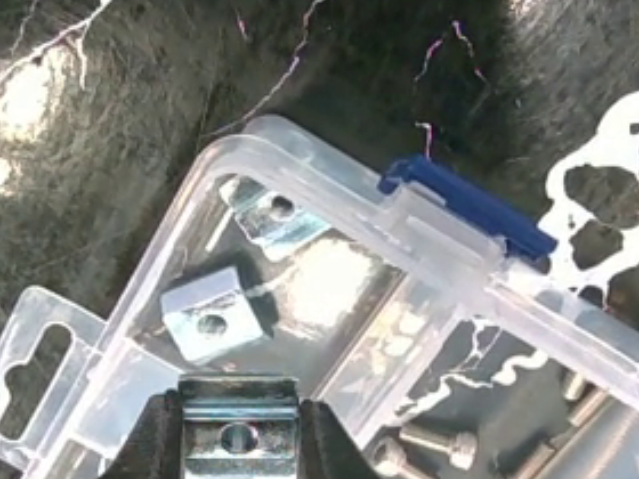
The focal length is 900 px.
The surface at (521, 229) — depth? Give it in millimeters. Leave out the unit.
141

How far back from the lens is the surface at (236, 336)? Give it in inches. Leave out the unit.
7.6

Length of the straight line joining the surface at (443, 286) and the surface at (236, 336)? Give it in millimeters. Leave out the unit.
59

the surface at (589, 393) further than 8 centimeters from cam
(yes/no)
Yes

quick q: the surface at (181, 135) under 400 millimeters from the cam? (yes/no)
Yes

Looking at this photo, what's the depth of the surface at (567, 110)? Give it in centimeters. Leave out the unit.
17.4

